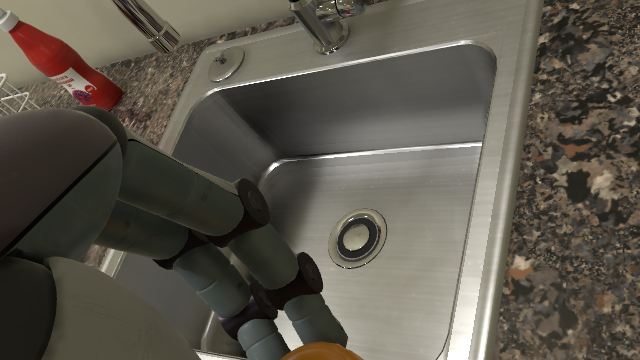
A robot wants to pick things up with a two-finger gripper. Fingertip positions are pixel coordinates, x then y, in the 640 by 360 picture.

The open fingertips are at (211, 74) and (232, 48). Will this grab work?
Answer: Yes

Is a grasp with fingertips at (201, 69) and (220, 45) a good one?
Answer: No

